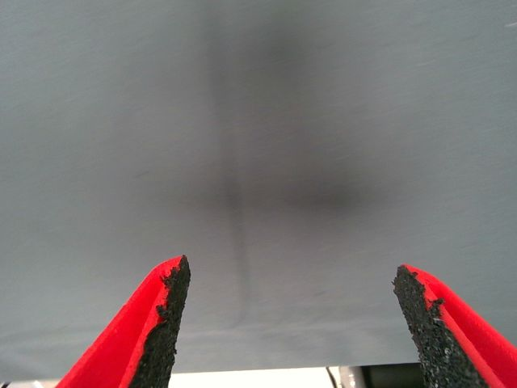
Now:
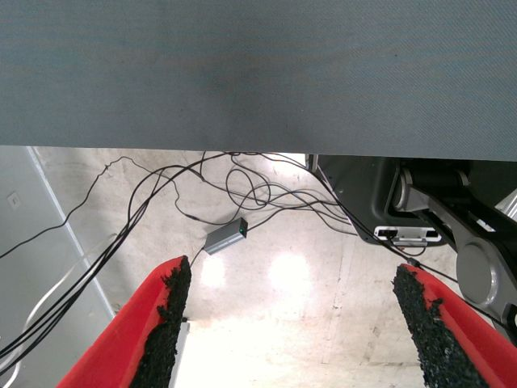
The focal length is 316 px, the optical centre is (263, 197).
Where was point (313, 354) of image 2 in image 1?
out of view
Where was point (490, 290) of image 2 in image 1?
out of view
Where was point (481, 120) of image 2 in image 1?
hidden
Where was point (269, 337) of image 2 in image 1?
out of view
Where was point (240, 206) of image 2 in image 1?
hidden
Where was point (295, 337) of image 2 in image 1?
out of view
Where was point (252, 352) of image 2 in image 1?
out of view
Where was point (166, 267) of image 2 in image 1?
on the gripper
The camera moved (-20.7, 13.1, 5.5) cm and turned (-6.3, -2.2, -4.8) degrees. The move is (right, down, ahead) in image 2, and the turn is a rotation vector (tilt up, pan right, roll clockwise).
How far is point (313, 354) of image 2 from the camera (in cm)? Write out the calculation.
Match in image 1: out of view, so can't triangulate
Depth by eye ≈ 214.5 cm
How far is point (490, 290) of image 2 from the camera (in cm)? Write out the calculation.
Match in image 1: out of view, so can't triangulate
Depth by eye ≈ 47.9 cm
